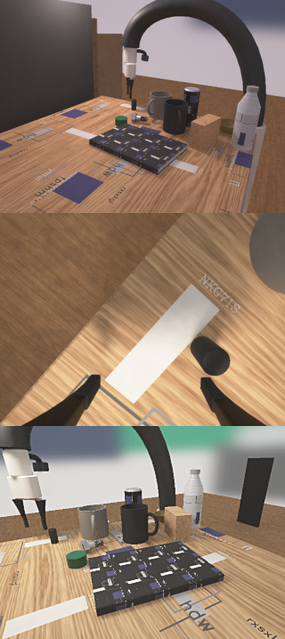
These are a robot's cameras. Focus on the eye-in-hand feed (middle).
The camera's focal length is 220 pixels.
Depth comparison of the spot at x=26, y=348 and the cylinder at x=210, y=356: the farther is the spot at x=26, y=348.
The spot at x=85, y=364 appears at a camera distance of 197 mm.
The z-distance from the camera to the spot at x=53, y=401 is 202 mm.
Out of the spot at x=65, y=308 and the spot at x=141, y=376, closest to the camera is the spot at x=141, y=376.
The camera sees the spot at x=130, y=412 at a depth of 201 mm.
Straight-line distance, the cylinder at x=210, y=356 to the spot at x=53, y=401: 142 mm.
